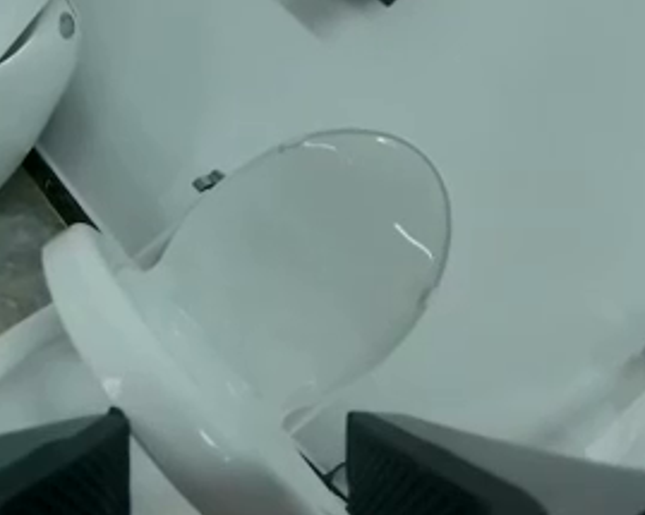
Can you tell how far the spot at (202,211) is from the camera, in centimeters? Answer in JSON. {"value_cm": 49.6}
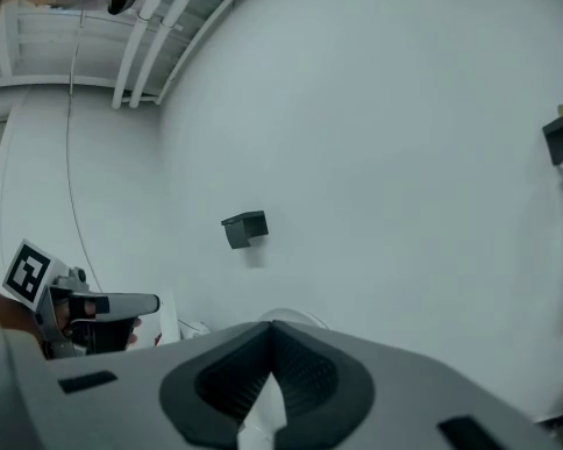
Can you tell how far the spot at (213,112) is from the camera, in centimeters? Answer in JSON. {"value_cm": 86.8}
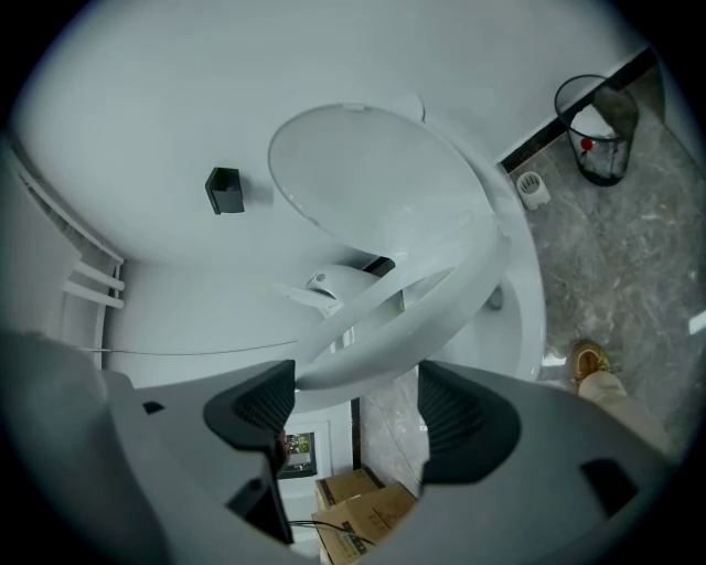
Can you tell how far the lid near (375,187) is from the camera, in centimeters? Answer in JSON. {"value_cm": 29.1}
